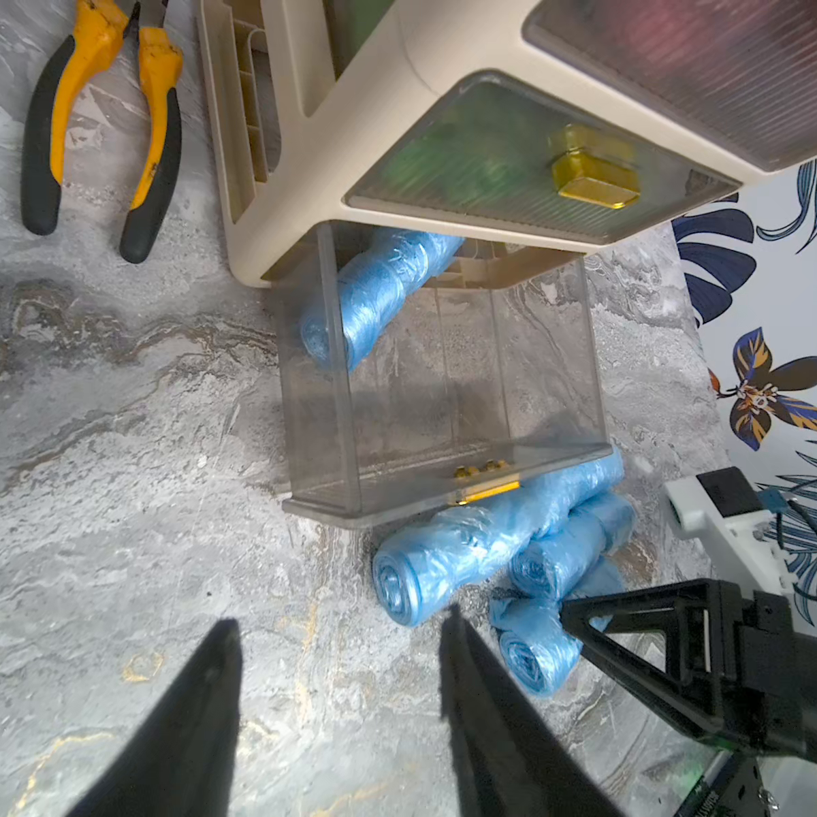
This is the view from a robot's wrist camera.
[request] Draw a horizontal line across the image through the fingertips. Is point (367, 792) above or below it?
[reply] below
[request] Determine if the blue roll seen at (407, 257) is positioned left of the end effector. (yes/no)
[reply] no
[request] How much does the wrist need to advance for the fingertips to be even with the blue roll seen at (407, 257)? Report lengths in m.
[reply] 0.165
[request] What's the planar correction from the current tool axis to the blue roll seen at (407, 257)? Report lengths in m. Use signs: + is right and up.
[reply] 0.030, 0.041
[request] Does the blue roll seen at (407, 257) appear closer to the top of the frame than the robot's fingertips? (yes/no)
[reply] yes
